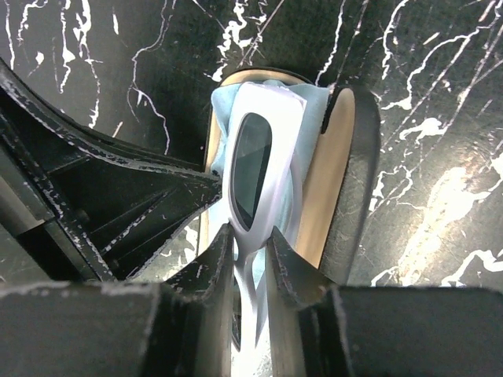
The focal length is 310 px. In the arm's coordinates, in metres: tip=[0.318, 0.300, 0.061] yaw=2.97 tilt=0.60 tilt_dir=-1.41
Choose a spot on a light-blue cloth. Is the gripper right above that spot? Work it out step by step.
Light-blue cloth: pixel (222, 96)
Where the gripper would land: (251, 231)
Offset right in the image ≈ -0.018 m
Offset up in the image ≈ 0.063 m
Image right, in the arm's axes = (cos(yaw), sin(yaw)) = (cos(2.97), sin(2.97)) = (-0.985, 0.171)
Image up, in the arm's axes = (-sin(yaw), cos(yaw)) = (-0.171, -0.985)
Move = offset right × image right + offset up × image up = -0.018 × (-0.985, 0.171) + 0.063 × (-0.171, -0.985) = (0.007, -0.065) m
Target = tip + move = (0.318, 0.300) + (0.007, -0.065) = (0.325, 0.235) m
Length of the move = √(0.007² + (-0.065)²) = 0.065 m
Lined up (within 0.02 m)? 0.065 ≥ 0.02, so no
